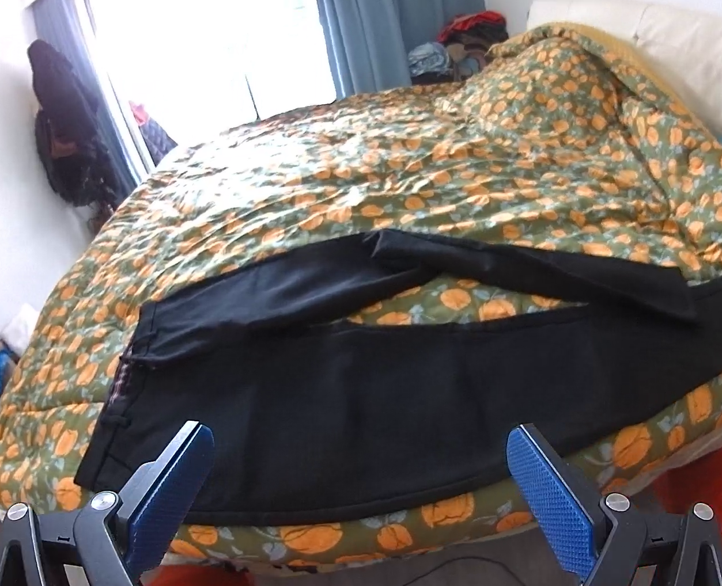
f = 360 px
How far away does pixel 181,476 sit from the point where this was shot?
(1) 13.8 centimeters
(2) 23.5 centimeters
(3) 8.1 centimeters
3
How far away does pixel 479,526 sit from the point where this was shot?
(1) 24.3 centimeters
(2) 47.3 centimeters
1
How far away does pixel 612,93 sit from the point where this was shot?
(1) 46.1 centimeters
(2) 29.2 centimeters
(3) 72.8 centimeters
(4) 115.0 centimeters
3
